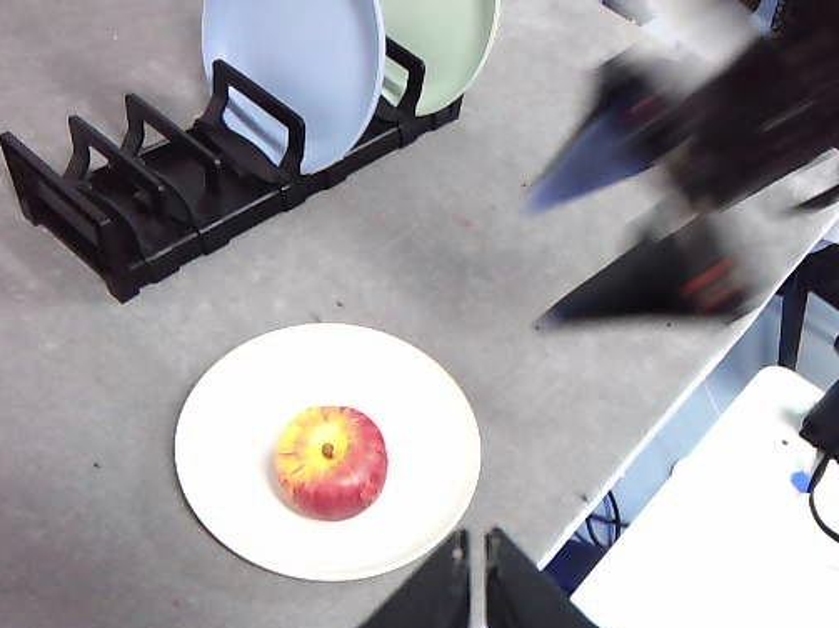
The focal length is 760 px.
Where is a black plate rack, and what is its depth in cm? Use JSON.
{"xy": [170, 200], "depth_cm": 57.5}
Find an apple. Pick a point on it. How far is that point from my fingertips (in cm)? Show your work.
Where the fingertips would meet: at (477, 553), depth ≈ 13.3 cm
Apple: at (329, 458), depth ≈ 47.2 cm
Forward = object depth − fingertip depth = 47.2 − 13.3 = 33.9 cm
Right of the fingertips ≈ -9.3 cm
Down from the fingertips ≈ 0.9 cm
Straight-line distance = √(forward² + right² + down²) = √(33.9² + (-9.3)² + 0.9²) = 35.2 cm
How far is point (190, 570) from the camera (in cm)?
46.4
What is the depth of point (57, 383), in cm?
51.8
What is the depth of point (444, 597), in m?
0.10
